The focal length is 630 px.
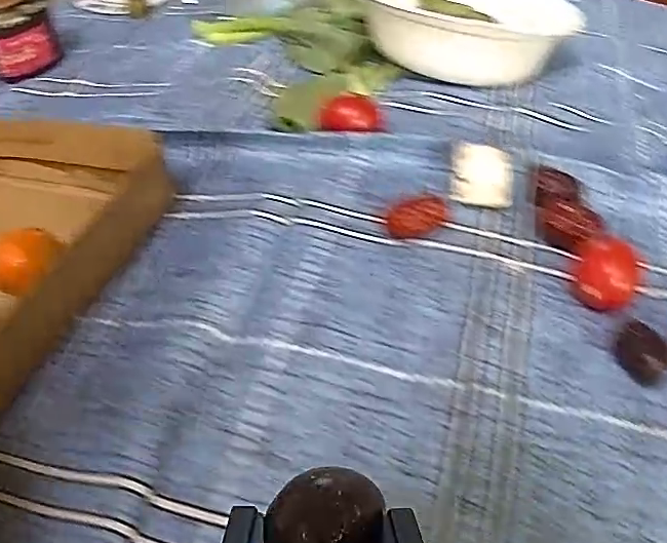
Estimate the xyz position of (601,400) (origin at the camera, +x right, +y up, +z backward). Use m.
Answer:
(0.096, -0.044, -0.208)

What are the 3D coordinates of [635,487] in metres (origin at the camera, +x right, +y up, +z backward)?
(0.100, -0.067, -0.181)

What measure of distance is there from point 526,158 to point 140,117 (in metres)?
0.23

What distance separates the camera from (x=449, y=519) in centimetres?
17.8

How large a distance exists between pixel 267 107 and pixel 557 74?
19.4 centimetres

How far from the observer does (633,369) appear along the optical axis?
20.9 centimetres

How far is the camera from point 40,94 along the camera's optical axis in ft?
1.40

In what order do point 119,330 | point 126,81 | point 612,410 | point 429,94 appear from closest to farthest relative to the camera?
1. point 612,410
2. point 119,330
3. point 429,94
4. point 126,81

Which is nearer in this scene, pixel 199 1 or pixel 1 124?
pixel 1 124

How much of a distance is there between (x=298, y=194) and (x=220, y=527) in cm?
16.8

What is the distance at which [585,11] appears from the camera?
0.48m

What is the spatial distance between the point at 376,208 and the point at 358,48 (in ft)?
0.51

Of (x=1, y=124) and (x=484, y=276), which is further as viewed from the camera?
(x=1, y=124)

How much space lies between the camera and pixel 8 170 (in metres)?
0.33

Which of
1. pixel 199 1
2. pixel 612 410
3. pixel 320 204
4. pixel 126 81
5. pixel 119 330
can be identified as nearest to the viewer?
pixel 612 410

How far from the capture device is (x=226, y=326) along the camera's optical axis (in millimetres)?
239

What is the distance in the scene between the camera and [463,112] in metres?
0.35

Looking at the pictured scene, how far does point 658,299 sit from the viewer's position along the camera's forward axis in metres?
0.24

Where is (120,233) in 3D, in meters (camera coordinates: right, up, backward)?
(-0.092, 0.018, -0.263)

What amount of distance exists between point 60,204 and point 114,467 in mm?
171

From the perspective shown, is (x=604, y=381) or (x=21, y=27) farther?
(x=21, y=27)

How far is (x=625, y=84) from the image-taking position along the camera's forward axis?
1.270 feet

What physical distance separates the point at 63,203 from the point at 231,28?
0.22 meters
